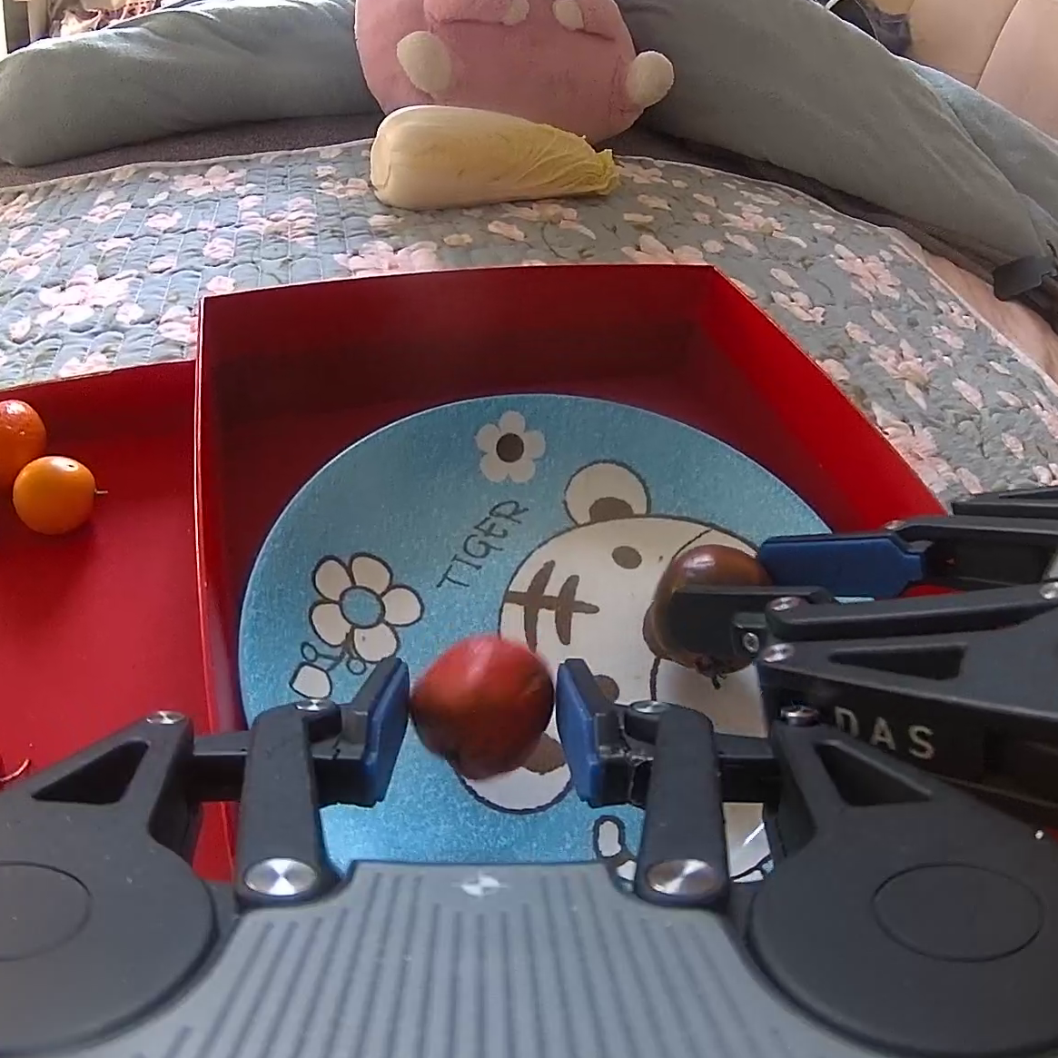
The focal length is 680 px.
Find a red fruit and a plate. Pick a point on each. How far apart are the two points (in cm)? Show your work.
Red fruit: at (485, 698), depth ≈ 13.4 cm
Plate: at (536, 518), depth ≈ 25.7 cm
Offset in the image plane ≈ 4.1 cm
Depth offset = 25.7 - 13.4 = 12.3 cm
Total distance = sqrt(offset in the image plane^2 + depth offset^2) = sqrt(4.1^2 + 12.3^2) = 13.0 cm
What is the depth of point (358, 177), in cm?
52.0
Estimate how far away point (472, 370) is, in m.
0.297
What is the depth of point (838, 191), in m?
0.664
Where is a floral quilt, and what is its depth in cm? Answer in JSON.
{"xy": [72, 276], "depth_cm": 37.8}
